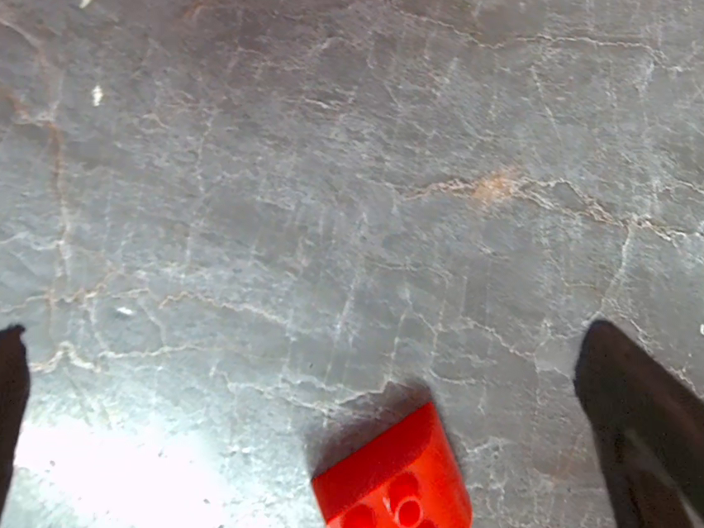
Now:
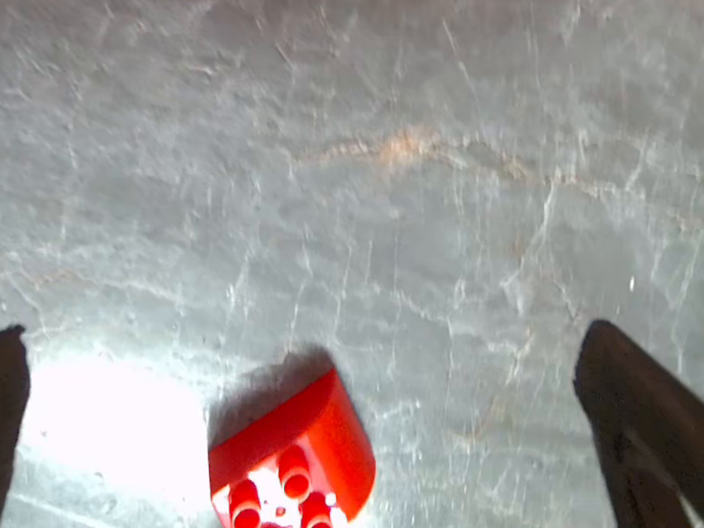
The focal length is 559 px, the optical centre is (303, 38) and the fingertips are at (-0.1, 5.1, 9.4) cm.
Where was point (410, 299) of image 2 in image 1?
[500, 334]
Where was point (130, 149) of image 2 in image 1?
[252, 177]
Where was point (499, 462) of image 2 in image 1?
[582, 503]
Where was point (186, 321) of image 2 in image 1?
[295, 346]
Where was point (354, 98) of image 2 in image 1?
[452, 137]
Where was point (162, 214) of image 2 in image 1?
[277, 240]
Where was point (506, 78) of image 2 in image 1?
[588, 124]
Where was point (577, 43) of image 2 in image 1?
[650, 95]
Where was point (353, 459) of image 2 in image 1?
[454, 492]
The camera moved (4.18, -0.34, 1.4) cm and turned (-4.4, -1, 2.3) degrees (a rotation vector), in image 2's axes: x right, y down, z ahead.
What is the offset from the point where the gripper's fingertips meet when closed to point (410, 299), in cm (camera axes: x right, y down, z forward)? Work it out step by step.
In image 1: (500, 334)
Lens distortion: small
Corrected for the turn = (500, 334) rotated by (4.4, 1, -2.3) degrees = (514, 275)
Parallax in x = 514 - 410 = 104 px
Pixels from centre = 514 - 303 = 211 px
Depth = (focal length * move right - pixels from centre * move ahead) / parallax = (559 * 4.18 - 211 * 1.4) / 104 = (2336.62 - 295.4) / 104 = 2041.22 / 104 = 19.6 cm
Right of the camera ~ 3.7 cm
Down from the camera ~ 8.6 cm
Offset = (right, down, depth) - fingertips = (3.7, 8.6, 19.6) - (-0.1, 5.1, 9.4) = (3.8, 3.5, 10.2) cm
Between the fingers? no
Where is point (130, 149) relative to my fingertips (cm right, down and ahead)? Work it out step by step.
In image 1: (252, 177)
Lens distortion: small
Corrected for the turn = (252, 177) rotated by (4.4, 1, -2.3) degrees = (267, 134)
Parallax in x = 267 - 130 = 137 px
Pixels from centre = 267 - 303 = -36 px
Depth = (focal length * move right - pixels from centre * move ahead) / parallax = (559 * 4.18 - (-36) * 1.4) / 137 = (2336.62 - (-50.4)) / 137 = 2387.02 / 137 = 17.4 cm
Right of the camera ~ -5.4 cm
Down from the camera ~ 3.3 cm
Offset = (right, down, depth) - fingertips = (-5.4, 3.3, 17.4) - (-0.1, 5.1, 9.4) = (-5.3, -1.8, 8.0) cm
Between the fingers? no
